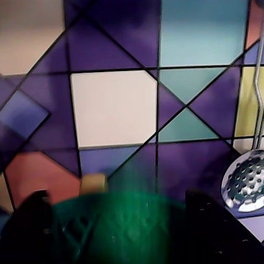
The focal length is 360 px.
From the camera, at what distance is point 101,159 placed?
0.735ft

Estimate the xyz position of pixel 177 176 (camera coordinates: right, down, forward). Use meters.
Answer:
(0.031, 0.030, 0.244)

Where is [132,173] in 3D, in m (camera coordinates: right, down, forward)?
(0.000, 0.026, 0.234)

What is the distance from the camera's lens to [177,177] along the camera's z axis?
24.4cm

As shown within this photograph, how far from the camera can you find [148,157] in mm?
231

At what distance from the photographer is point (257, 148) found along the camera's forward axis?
0.247 meters

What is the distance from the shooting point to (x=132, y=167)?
232 mm

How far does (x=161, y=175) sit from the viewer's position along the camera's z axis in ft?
0.787

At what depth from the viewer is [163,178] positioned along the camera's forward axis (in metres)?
0.242

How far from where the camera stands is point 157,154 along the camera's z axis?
23.1 cm
